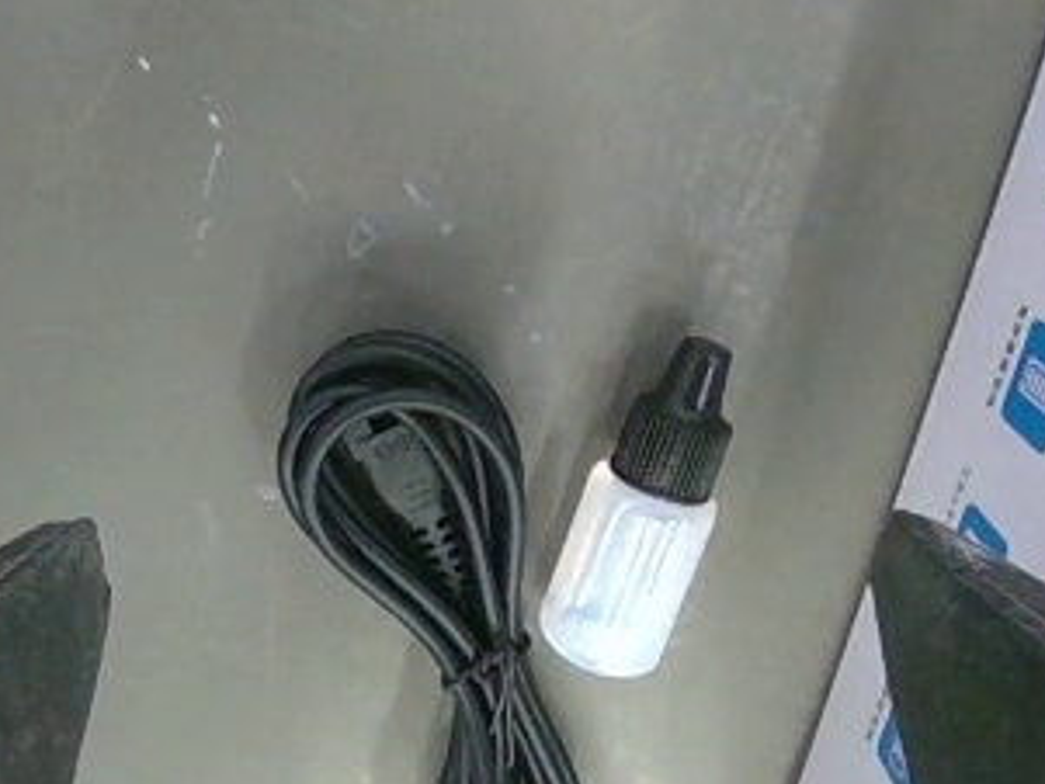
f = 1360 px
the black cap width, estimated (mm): 14
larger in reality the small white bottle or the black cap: small white bottle
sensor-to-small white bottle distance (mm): 207
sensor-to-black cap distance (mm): 202
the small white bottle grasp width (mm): 20
